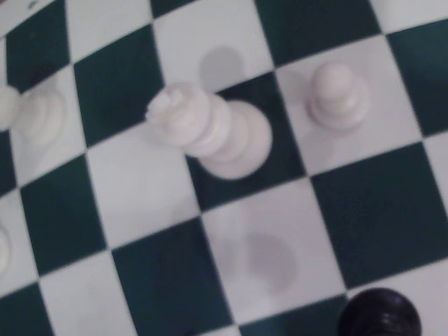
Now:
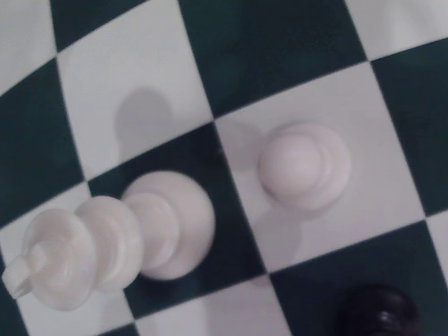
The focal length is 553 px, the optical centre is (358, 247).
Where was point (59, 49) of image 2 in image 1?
[155, 17]
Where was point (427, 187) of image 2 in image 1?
[424, 119]
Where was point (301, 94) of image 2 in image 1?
[337, 54]
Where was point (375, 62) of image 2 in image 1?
[388, 36]
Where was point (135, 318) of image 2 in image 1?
[201, 211]
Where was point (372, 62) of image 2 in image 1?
[386, 35]
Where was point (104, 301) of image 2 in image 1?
[176, 200]
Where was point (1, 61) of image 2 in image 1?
[101, 23]
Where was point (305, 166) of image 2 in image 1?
[342, 80]
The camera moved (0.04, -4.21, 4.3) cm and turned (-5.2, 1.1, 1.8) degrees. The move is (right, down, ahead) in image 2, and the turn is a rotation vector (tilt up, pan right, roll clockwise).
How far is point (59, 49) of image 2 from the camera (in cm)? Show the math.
Same point in image 1: (155, 17)
Lens distortion: too large to triangulate
Depth by eye: about 11.5 cm
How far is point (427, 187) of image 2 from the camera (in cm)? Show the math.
Same point in image 1: (424, 119)
Lens distortion: too large to triangulate
Depth by eye: about 11.8 cm
